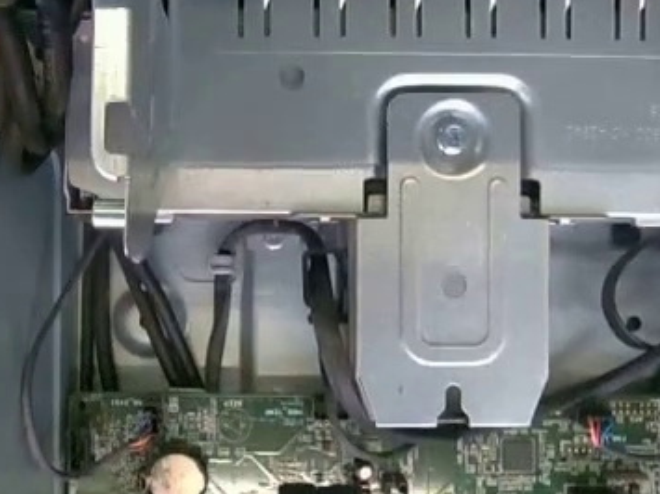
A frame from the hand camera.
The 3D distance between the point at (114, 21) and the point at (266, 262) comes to 16.4 centimetres.
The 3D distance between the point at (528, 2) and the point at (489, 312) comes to 7.8 centimetres.
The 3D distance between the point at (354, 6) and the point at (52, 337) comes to 15.1 centimetres.
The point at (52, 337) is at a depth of 24.9 centimetres.
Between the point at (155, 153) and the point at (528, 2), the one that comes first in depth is the point at (155, 153).
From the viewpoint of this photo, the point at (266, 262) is 28.0 centimetres away.
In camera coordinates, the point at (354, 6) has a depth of 18.5 centimetres.
